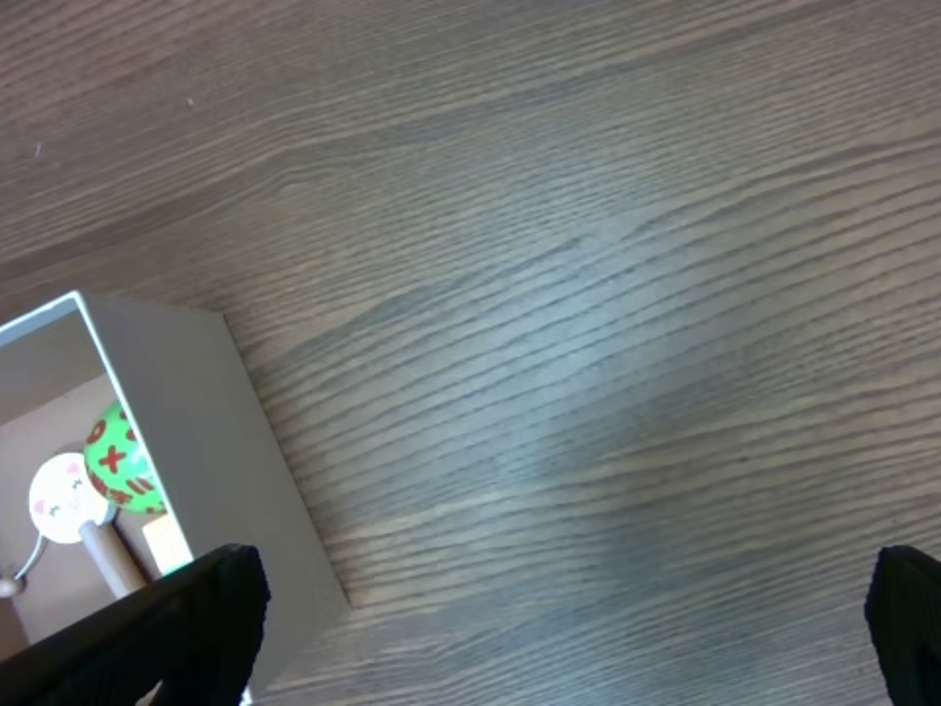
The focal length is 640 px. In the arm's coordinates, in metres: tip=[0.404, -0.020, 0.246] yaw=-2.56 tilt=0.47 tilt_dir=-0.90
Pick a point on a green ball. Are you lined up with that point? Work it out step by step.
Green ball: at (120, 471)
Going straight down, the gripper lands at: (580, 432)
Error right in the picture ≈ -0.216 m
Error up in the picture ≈ -0.016 m
Picture right, in the arm's axes = (cos(yaw), sin(yaw)) = (cos(-2.56), sin(-2.56)) = (-0.836, -0.549)
Picture up, in the arm's axes = (-sin(yaw), cos(yaw)) = (0.549, -0.836)
Move = error right * picture right + error up * picture up = -0.216 * (-0.836, -0.549) + (-0.016) * (0.549, -0.836) = (0.172, 0.132) m
New position = tip + move = (0.404, -0.020) + (0.172, 0.132) = (0.576, 0.112) m
Length of the move = sqrt(0.172^2 + 0.132^2) = 0.217 m
Lined up (within 0.02 m)? 0.217 >= 0.02, so no
